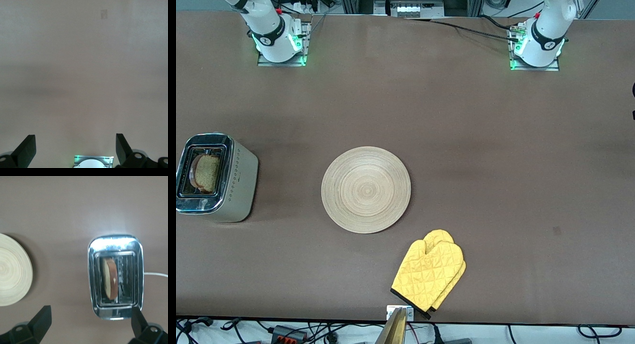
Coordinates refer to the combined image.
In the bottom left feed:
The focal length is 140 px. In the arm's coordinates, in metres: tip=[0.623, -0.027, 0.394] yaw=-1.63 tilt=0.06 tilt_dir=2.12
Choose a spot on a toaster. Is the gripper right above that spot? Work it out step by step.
Toaster: pixel (110, 311)
Where the gripper would land: (101, 269)
Offset right in the image ≈ 0.024 m
Offset up in the image ≈ -0.124 m
Image right, in the arm's axes = (cos(yaw), sin(yaw)) = (cos(-1.63), sin(-1.63)) = (-0.059, -0.998)
Image up, in the arm's axes = (-sin(yaw), cos(yaw)) = (0.998, -0.059)
Move = offset right * image right + offset up * image up = 0.024 * (-0.059, -0.998) + (-0.124) * (0.998, -0.059) = (-0.125, -0.017) m
New position = tip + move = (0.623, -0.027) + (-0.125, -0.017) = (0.498, -0.044) m
Distance to move = sqrt((-0.125)^2 + (-0.017)^2) = 0.126 m
Lined up (within 0.02 m)? 0.126 >= 0.02, so no
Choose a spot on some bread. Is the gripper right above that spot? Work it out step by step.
Bread: pixel (110, 279)
Where the gripper would land: (101, 269)
Offset right in the image ≈ 0.026 m
Offset up in the image ≈ -0.012 m
Image right, in the arm's axes = (cos(yaw), sin(yaw)) = (cos(-1.63), sin(-1.63)) = (-0.059, -0.998)
Image up, in the arm's axes = (-sin(yaw), cos(yaw)) = (0.998, -0.059)
Move = offset right * image right + offset up * image up = 0.026 * (-0.059, -0.998) + (-0.012) * (0.998, -0.059) = (-0.014, -0.025) m
New position = tip + move = (0.623, -0.027) + (-0.014, -0.025) = (0.609, -0.052) m
Distance to move = sqrt((-0.014)^2 + (-0.025)^2) = 0.029 m
Lined up (within 0.02 m)? 0.029 >= 0.02, so no
